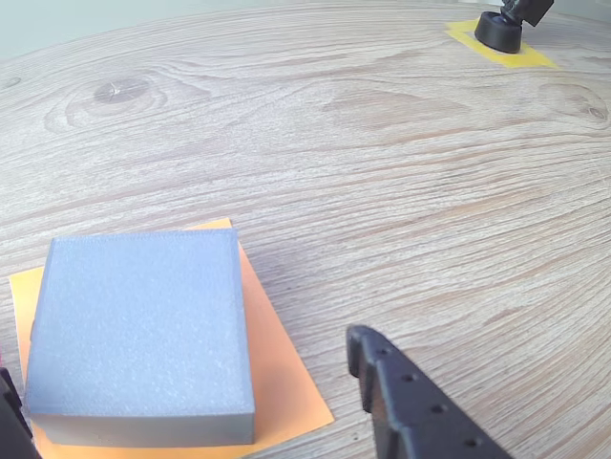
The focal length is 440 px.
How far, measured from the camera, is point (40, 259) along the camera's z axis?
0.272 metres

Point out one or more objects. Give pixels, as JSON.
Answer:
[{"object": "grey block", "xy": [137, 336]}]
